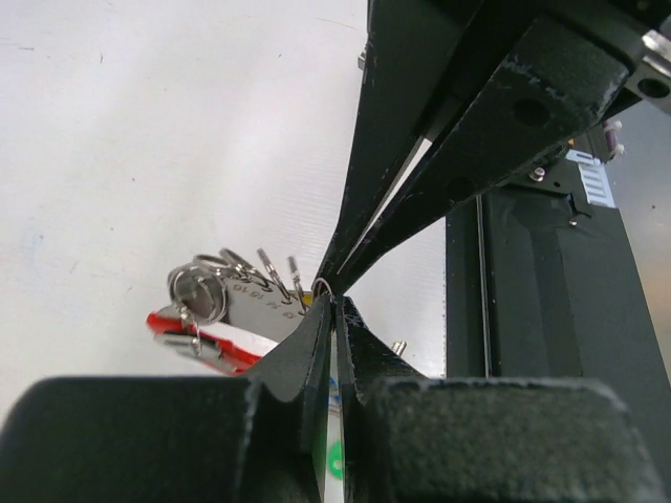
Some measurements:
1. distance from camera to pixel (312, 319)?
12 cm
2. Please tell me the depth of pixel (254, 37) as seen from the camera.
45 cm
3. For this image, is the camera closer to pixel (165, 167) or not, when compared with pixel (146, 270)?
no
